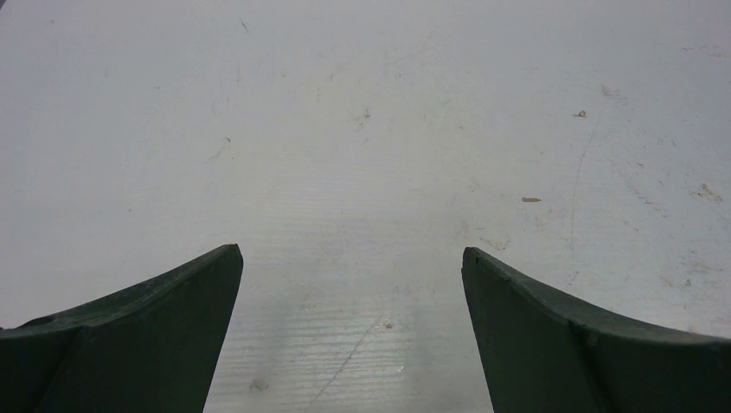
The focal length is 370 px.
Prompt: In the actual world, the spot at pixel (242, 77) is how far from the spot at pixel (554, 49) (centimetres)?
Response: Around 25.3 centimetres.

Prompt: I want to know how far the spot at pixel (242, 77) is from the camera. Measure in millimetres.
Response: Around 275 millimetres.

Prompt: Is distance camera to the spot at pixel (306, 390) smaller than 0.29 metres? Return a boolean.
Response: True

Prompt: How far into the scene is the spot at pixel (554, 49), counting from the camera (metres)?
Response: Around 0.308 metres.

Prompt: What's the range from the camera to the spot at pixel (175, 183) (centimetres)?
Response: Around 23.1 centimetres.

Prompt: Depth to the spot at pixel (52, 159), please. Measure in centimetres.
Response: Around 23.5 centimetres.

